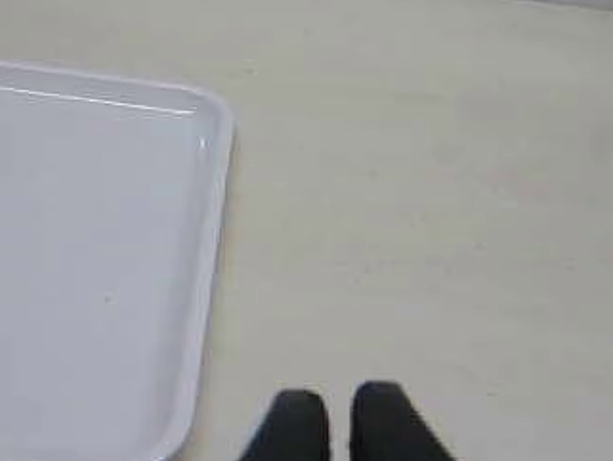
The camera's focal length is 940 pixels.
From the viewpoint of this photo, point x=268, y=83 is 56 centimeters away.
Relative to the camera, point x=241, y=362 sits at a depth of 37 centimeters.
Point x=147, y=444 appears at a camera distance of 33 centimeters.
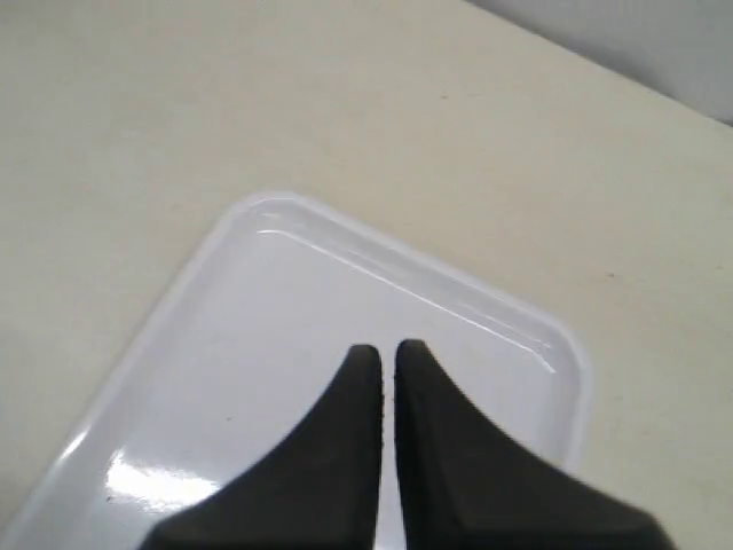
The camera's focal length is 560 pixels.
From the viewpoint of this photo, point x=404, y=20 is 40 centimeters away.
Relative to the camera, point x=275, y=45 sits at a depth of 36 centimeters.
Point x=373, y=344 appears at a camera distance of 28 centimeters.
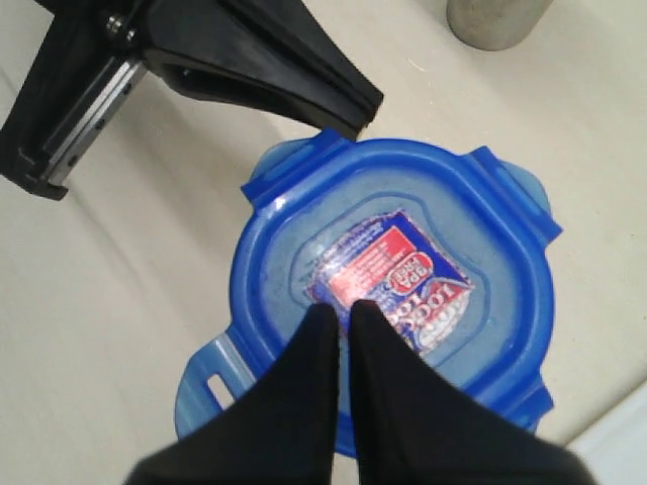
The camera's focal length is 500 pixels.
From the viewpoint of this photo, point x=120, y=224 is 32 centimeters away.
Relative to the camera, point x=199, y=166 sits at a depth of 33 centimeters.
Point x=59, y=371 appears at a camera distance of 30 centimeters.
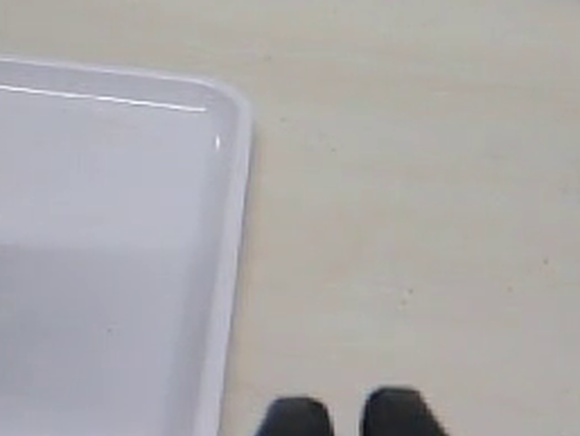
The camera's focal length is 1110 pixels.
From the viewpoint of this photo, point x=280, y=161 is 49 centimeters away.
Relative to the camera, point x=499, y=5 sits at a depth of 65 centimeters.
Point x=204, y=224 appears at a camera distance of 44 centimeters.
